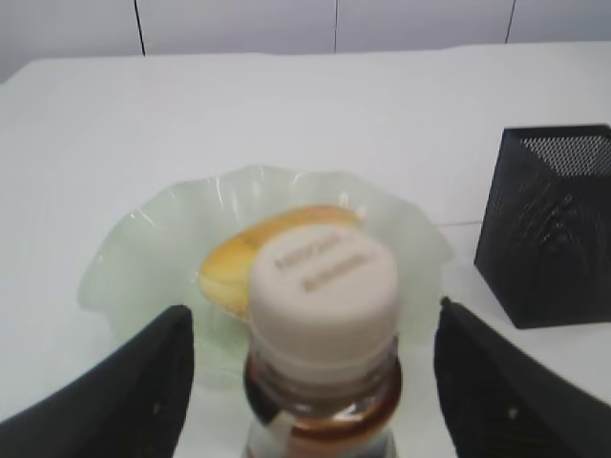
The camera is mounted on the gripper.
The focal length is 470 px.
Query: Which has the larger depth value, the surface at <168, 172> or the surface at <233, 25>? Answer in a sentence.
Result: Given the surface at <168, 172> and the surface at <233, 25>, the farther one from the lens is the surface at <233, 25>.
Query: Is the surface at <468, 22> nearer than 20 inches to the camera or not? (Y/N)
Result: N
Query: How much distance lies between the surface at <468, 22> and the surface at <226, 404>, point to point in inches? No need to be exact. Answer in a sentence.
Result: distance from the surface at <468, 22> to the surface at <226, 404> is roughly 42 inches
